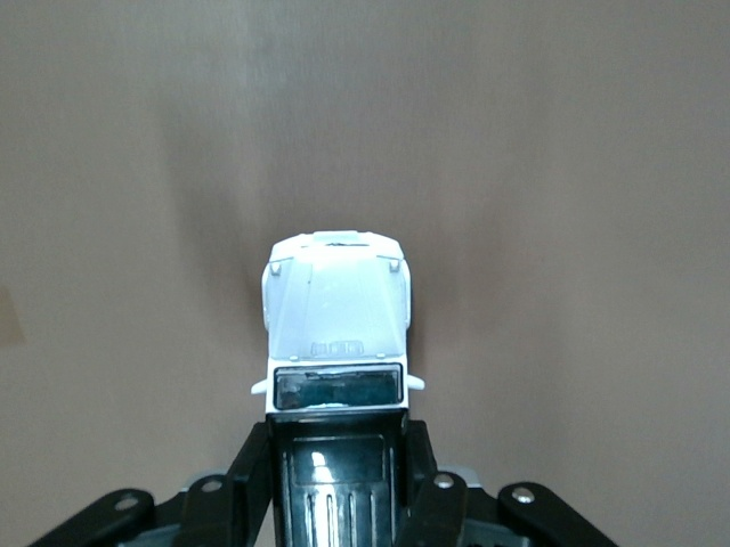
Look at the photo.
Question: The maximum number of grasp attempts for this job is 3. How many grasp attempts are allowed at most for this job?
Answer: At most 3 grasp attempts are allowed.

Question: what depth is the jeep at x=335, y=319 at
Answer: 142 millimeters

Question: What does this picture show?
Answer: A white toy vehicle with a black roof sits between the black fingers of a gripper above a plain greyish-brown surface.

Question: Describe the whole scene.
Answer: A toy vehicle with a white hood and a black roof is at the bottom centre, between two black gripper fingers with visible screws. The background is a plain greyish-brown surface with soft shadows around the toy. A small tan patch is visible at the left edge.

Question: If you measured straight from the spot at pixel x=194, y=58 to the jeep at x=335, y=319 with a ruler, what would you get?
Answer: 109 millimeters

Question: At what distance from the camera does the spot at pixel x=341, y=439 appear?
Answer: 135 millimeters

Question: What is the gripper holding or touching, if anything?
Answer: It has a white and black toy vehicle between its fingers.

